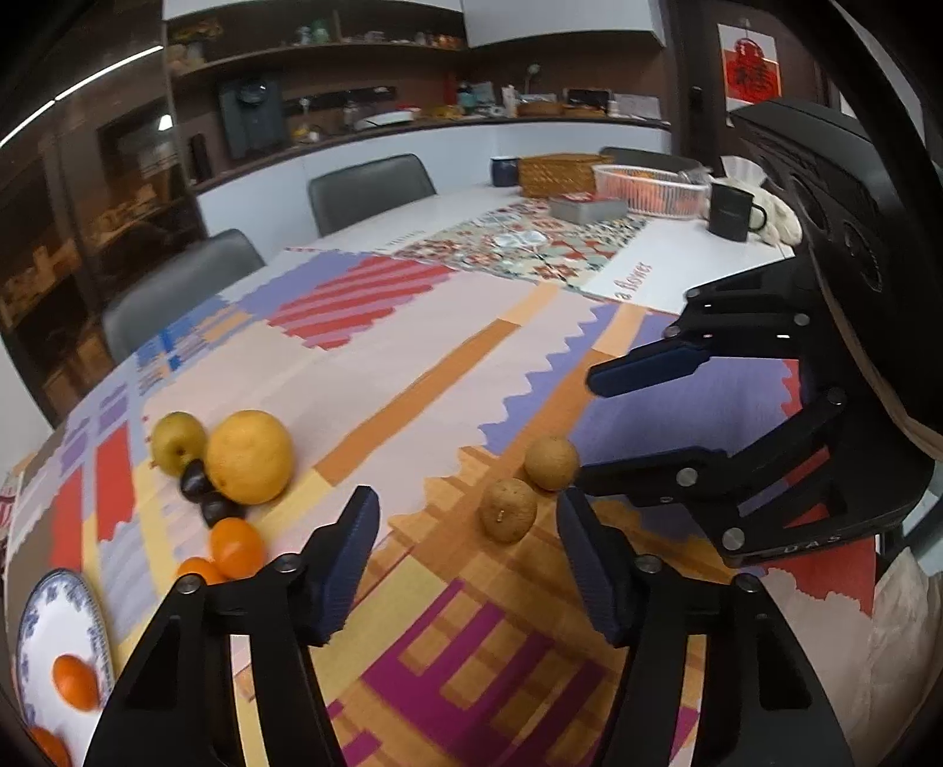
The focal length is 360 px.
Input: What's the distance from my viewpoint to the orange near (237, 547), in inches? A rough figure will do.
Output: I'd say 5 in.
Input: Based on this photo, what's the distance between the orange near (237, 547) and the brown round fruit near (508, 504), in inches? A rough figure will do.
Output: Close to 5 in.
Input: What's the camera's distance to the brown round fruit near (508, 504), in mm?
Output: That's 145 mm.
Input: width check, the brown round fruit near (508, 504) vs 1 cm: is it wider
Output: Yes
